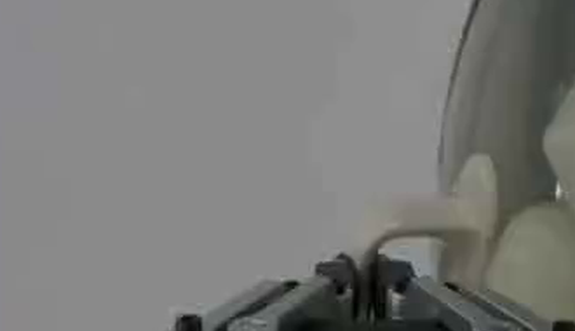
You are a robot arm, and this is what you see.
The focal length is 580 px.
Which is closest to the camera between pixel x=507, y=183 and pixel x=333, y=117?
pixel x=507, y=183
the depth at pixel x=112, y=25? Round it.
0.51 m
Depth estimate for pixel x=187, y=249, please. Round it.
0.54 m
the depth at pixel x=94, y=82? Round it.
0.52 m
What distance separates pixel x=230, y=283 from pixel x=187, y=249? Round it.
0.05 m
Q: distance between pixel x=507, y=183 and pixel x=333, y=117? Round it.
0.23 m
